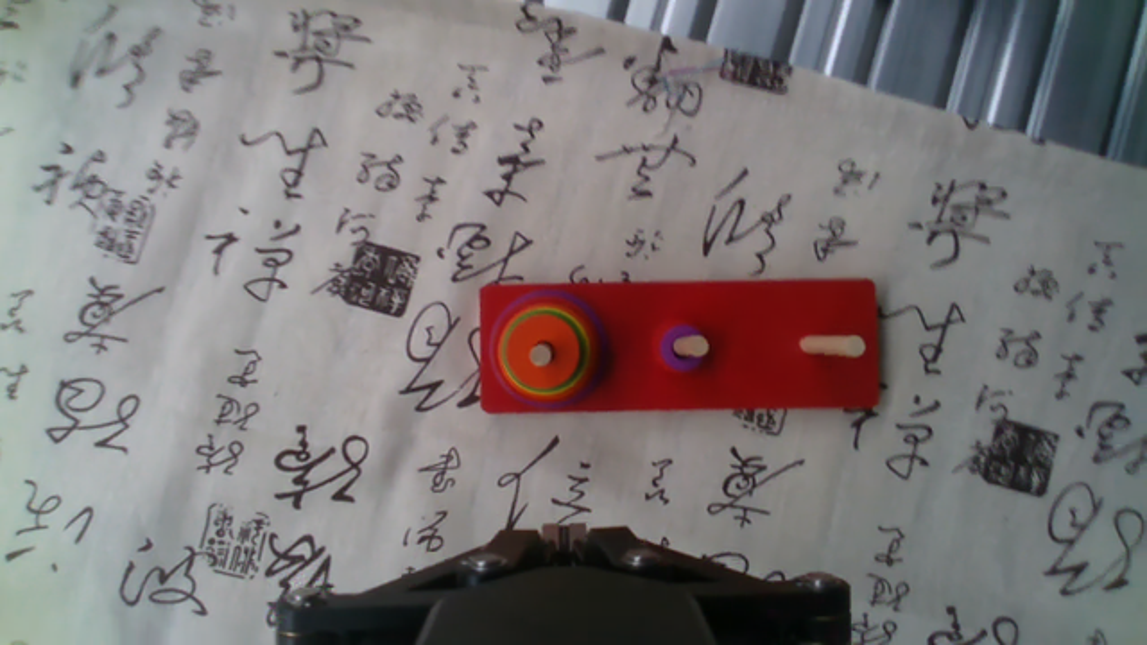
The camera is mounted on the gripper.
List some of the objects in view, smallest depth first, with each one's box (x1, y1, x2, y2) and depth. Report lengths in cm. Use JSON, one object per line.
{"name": "orange ring", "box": [507, 312, 581, 391], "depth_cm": 32.2}
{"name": "red wooden peg board", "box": [480, 280, 880, 412], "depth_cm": 36.3}
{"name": "calligraphy print cloth", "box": [0, 0, 1147, 645], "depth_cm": 37.5}

